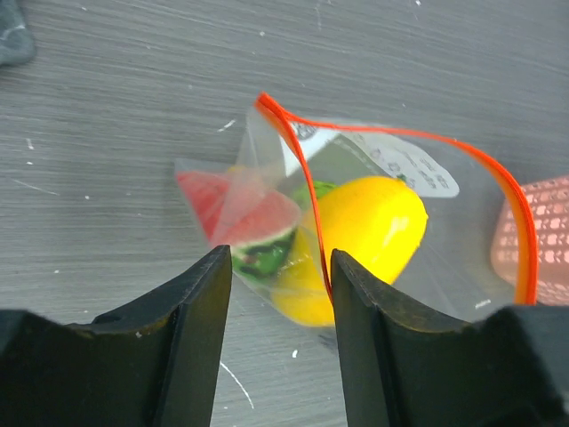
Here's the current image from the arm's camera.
Q: my fingertips and the smooth oval yellow toy fruit, less than 4 cm apart? Yes or no?
A: No.
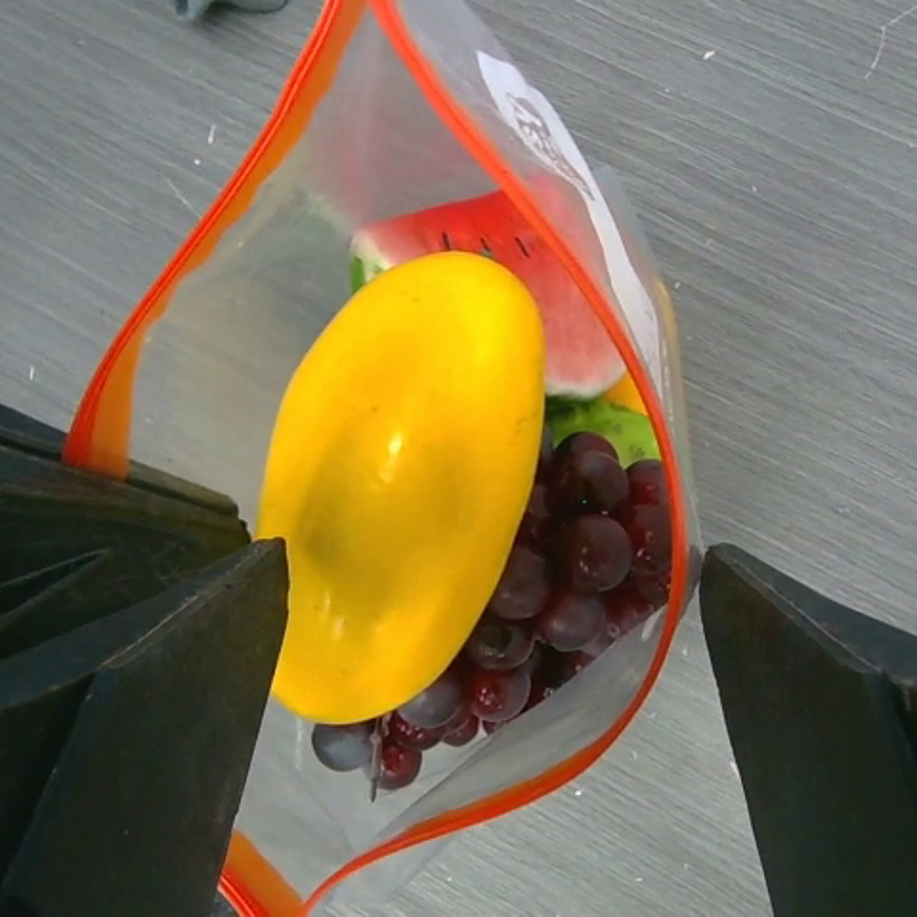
Q: my fingertips and the smooth oval yellow toy fruit near [407, 428], less than 5 cm apart? Yes or no?
A: Yes.
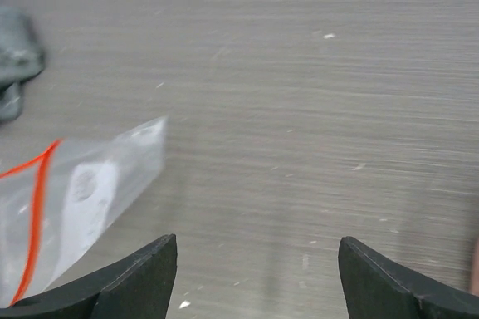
Q: my fingertips and the white label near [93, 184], less than 60 cm apart? Yes or no?
A: Yes.
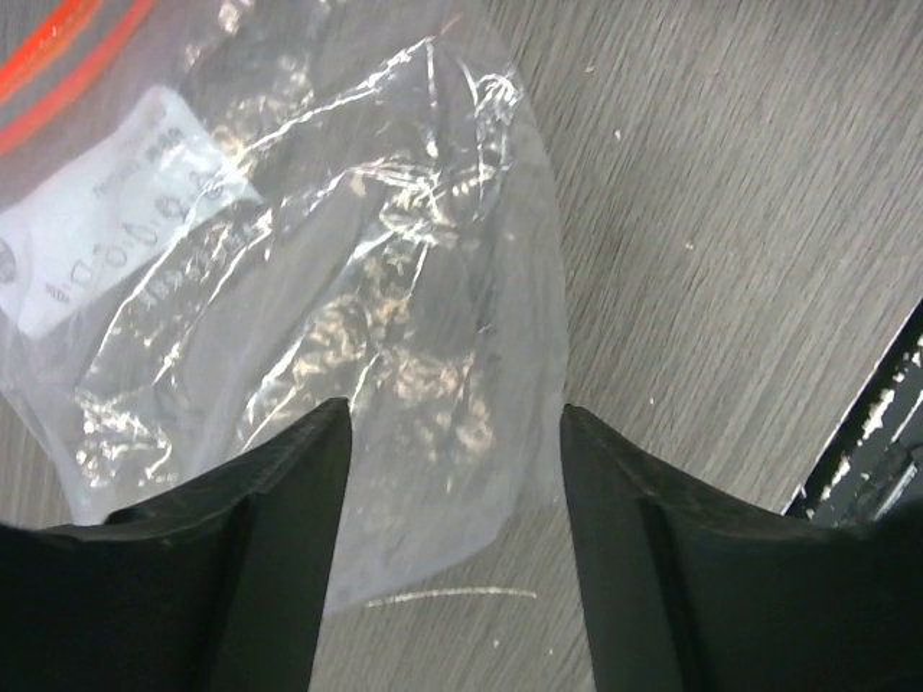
Q: my fingertips and the orange strip near [104, 54], less than 55 cm apart? Yes or no?
A: Yes.
